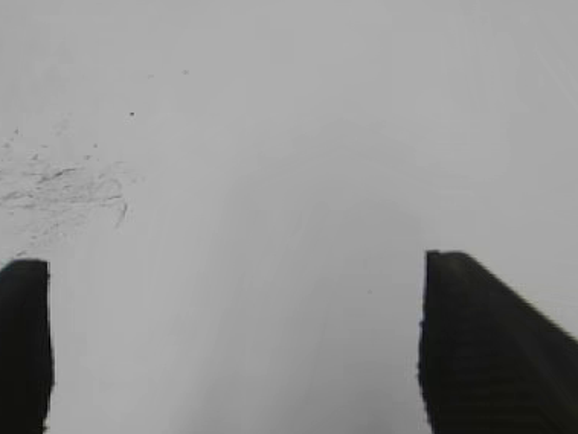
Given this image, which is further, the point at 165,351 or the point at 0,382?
the point at 165,351

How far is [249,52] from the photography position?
1.513ft

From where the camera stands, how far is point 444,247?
40.2 cm

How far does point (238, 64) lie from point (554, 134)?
0.628 ft

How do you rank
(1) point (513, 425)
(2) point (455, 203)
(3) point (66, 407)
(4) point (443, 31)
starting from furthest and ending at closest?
(4) point (443, 31)
(2) point (455, 203)
(3) point (66, 407)
(1) point (513, 425)

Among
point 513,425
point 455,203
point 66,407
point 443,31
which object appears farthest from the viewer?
point 443,31

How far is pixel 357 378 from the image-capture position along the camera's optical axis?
0.362 m

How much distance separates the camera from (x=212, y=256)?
387 millimetres

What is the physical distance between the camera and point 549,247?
0.407 meters

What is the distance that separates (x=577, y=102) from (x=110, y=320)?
30.2 cm

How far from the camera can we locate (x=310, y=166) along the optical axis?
421 millimetres

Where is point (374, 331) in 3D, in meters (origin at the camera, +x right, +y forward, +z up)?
(0.041, 0.374, -0.055)

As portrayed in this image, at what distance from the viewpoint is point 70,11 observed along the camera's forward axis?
18.45 inches

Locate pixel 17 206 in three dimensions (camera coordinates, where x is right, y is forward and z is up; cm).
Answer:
(-14.4, 39.3, 0.6)

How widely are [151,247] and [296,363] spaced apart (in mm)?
95

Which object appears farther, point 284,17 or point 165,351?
point 284,17

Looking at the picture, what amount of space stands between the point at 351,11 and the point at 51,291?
262 millimetres

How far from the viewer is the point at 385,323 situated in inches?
14.85

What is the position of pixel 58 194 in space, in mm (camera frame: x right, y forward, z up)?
(-124, 399, 12)

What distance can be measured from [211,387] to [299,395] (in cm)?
4.1

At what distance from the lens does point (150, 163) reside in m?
0.414

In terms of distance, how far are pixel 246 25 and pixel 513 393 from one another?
0.412m

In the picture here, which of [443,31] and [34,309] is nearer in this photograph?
[34,309]
